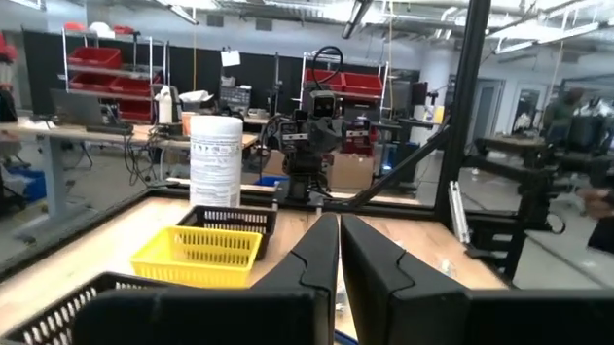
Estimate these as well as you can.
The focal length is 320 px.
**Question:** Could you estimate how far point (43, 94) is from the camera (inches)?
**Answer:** 146 inches

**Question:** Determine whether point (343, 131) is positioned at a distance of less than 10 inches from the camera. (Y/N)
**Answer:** N

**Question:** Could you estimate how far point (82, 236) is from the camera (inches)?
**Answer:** 21 inches

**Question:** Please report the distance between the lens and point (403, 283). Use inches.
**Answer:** 2 inches

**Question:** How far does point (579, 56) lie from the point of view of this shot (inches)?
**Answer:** 154 inches

